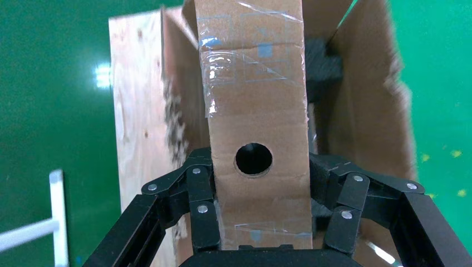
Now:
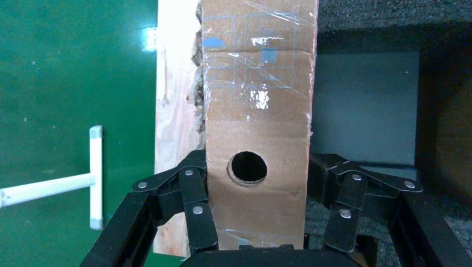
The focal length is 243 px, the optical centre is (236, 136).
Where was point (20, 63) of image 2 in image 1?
out of view
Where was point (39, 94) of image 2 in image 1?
out of view
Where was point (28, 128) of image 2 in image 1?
out of view
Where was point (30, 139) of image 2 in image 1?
out of view
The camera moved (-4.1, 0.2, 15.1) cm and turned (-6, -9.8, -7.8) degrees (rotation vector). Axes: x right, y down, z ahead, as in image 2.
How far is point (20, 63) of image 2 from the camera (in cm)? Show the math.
In image 1: out of view, so can't triangulate
Depth: about 47.6 cm
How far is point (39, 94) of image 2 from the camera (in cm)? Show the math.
In image 1: out of view, so can't triangulate
Depth: about 47.3 cm
